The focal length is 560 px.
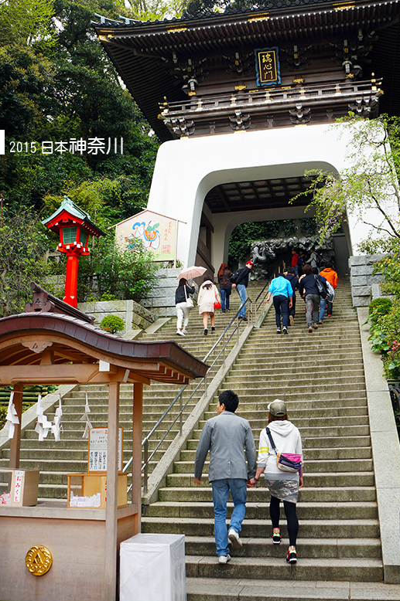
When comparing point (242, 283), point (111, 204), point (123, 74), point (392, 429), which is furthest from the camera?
point (111, 204)

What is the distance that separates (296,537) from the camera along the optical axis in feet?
18.7

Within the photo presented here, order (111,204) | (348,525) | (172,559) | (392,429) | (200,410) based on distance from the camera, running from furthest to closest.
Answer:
(111,204), (200,410), (392,429), (348,525), (172,559)

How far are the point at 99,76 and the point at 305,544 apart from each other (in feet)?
88.9

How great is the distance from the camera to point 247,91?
60.4 feet

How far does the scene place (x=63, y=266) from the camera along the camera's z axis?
1655cm

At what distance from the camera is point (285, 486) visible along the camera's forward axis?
545cm

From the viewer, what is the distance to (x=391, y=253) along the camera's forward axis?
1040cm

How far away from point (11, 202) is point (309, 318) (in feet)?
42.7

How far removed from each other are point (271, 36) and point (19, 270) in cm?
1081

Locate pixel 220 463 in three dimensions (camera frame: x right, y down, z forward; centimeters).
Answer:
(20, 158, 546)

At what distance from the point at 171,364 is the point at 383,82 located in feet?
61.5

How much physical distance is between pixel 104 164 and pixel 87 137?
118 inches

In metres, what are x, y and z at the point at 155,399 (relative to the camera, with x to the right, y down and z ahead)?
(-0.76, 1.68, 9.53)

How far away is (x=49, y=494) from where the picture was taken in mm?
7300

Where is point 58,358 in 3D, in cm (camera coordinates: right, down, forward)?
(-147, 60, 583)

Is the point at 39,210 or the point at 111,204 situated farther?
the point at 111,204

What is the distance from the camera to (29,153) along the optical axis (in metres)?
22.0

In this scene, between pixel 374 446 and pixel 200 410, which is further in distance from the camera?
pixel 200 410

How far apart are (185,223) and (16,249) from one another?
5.19m

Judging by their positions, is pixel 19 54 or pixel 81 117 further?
pixel 81 117

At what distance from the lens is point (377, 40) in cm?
1771

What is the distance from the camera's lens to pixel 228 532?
5.57 meters
